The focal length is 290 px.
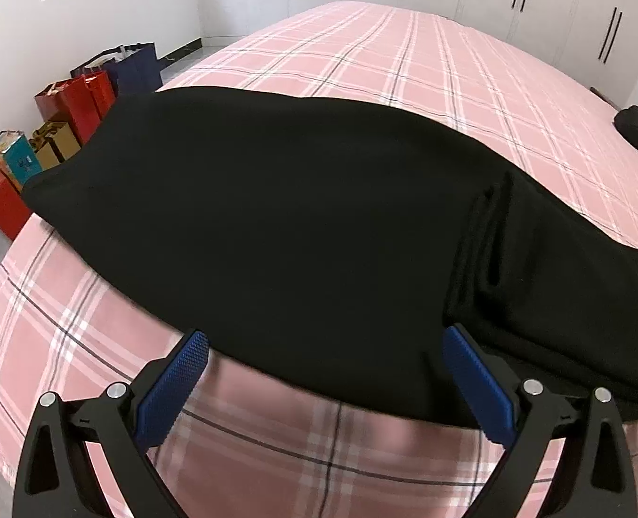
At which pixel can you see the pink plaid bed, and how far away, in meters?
(419, 78), 0.361 meters

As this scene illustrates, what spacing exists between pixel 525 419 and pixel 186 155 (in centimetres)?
25.8

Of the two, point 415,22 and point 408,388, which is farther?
point 415,22

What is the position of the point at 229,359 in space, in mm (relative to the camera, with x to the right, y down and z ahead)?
(-47, 53, 141)

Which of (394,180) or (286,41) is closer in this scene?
(394,180)

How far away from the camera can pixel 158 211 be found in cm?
17.8

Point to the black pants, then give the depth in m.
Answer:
[305, 229], 0.177 m

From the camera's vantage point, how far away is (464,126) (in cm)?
29.0

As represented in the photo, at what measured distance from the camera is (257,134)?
0.222 metres

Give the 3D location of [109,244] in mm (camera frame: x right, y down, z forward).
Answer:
(-147, -8, 164)

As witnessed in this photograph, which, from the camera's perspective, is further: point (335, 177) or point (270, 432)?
point (335, 177)

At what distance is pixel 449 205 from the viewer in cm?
19.0

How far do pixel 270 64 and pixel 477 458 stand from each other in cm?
48.6

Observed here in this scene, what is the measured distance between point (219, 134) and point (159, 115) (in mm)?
79

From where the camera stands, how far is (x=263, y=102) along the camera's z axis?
9.58 inches

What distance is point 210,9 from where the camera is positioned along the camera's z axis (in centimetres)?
161.2

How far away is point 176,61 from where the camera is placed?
1.785 metres

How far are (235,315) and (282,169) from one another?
4.36 inches

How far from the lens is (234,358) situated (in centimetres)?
14.0
